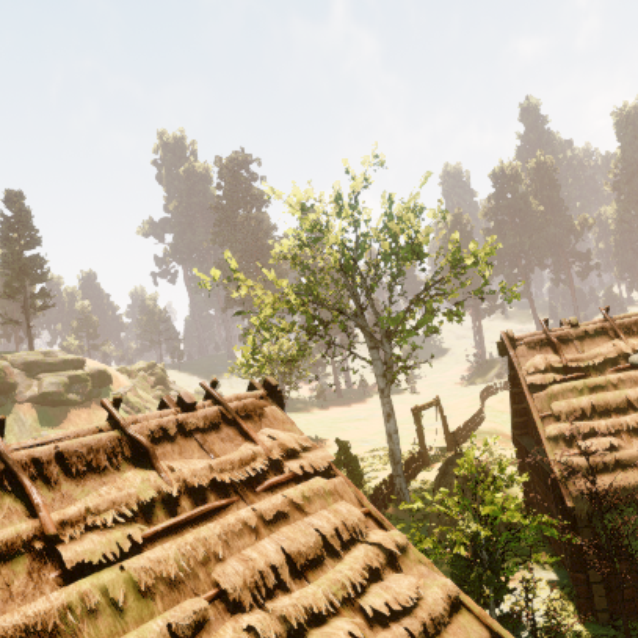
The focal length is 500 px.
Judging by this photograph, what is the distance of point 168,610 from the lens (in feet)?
19.7

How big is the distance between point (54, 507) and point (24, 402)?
4028 centimetres

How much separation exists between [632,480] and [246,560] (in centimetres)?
1089

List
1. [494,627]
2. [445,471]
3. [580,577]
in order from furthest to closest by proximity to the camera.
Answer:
1. [445,471]
2. [580,577]
3. [494,627]

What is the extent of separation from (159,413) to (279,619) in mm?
4104

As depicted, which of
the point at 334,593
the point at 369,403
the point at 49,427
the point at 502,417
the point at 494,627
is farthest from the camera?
the point at 369,403

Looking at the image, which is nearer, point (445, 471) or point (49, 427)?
point (445, 471)

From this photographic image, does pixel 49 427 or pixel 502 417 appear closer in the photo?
pixel 49 427

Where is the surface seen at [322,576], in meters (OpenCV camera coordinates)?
(0.05, 3.91, 7.32)

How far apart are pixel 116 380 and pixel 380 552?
1852 inches

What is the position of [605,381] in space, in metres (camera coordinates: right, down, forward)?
(8.76, 1.98, 14.92)

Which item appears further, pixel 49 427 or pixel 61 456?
pixel 49 427

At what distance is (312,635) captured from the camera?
20.9 ft

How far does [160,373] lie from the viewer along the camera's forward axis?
58.6 meters

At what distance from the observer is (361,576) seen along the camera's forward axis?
7.52 meters

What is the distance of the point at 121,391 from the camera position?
48.5 meters

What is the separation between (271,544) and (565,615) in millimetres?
10703

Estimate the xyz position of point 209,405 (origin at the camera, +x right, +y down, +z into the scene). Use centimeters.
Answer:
(-209, 170, 958)

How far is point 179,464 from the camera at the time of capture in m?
8.05

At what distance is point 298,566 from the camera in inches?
283

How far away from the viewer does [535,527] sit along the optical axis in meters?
12.1

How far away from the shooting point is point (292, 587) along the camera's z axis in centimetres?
698

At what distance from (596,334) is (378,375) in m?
10.3
